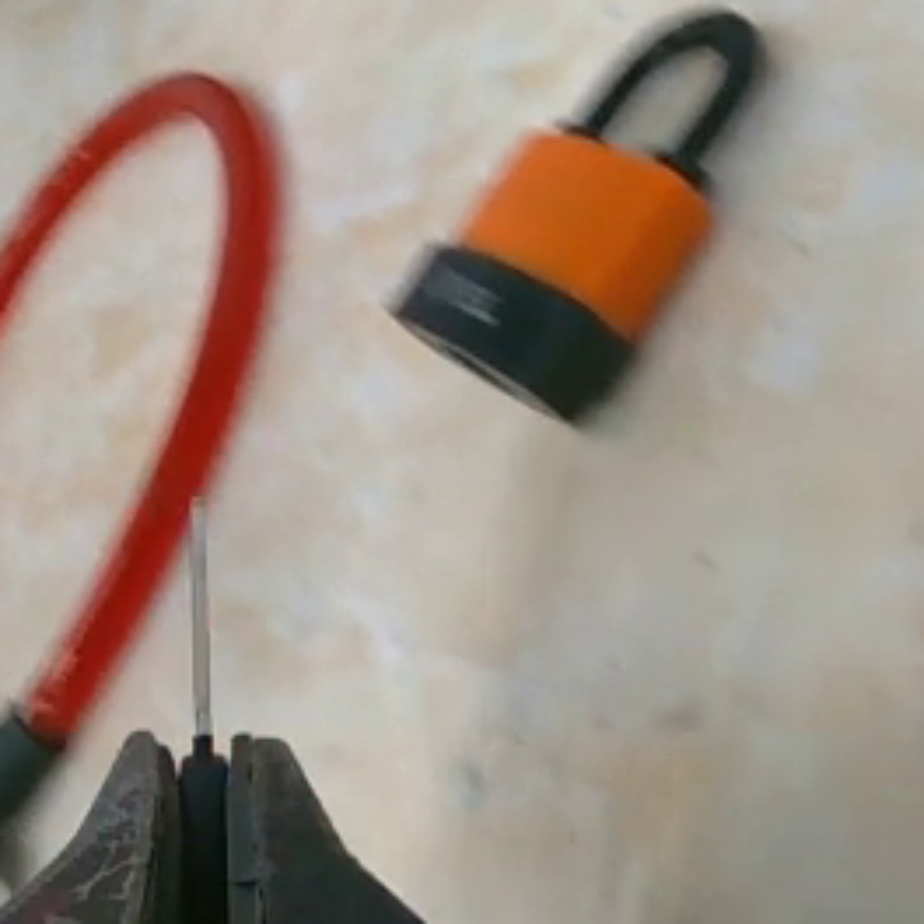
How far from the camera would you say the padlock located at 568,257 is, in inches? 8.6 in
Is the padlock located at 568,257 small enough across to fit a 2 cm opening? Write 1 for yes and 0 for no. 0
